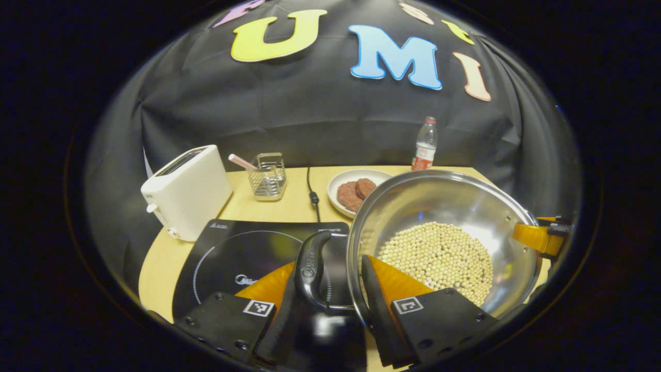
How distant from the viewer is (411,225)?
0.214 meters

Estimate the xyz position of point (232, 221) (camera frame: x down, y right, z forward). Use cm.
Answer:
(7.2, -18.7, 27.1)

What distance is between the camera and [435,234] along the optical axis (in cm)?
19.8

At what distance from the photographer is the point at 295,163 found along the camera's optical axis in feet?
1.874

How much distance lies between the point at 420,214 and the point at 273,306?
22.8cm

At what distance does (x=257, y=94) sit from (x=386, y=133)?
45.4cm

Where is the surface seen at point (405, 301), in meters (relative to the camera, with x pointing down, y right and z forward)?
(0.069, 0.041, 0.062)

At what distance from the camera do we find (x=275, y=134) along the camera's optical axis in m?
0.495

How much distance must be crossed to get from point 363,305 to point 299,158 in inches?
21.22

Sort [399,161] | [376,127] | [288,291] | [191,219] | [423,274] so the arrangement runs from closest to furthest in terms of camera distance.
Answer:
[288,291]
[423,274]
[191,219]
[376,127]
[399,161]

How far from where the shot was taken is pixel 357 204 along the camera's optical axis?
0.371 metres

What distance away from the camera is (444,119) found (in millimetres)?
478

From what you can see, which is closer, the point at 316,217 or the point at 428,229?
the point at 428,229

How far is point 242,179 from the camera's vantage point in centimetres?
51.8

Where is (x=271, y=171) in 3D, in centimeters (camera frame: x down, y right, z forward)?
(-4.7, -14.7, 39.7)

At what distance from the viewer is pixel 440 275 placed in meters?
0.143

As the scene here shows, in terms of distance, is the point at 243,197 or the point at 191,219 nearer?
the point at 191,219

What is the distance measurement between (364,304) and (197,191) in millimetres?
381

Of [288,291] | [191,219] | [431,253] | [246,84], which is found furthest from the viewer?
[246,84]

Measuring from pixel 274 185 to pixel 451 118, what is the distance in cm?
70.7

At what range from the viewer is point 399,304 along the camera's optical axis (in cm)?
6.1

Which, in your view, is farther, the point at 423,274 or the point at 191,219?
the point at 191,219

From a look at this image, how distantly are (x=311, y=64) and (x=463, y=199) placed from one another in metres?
0.545
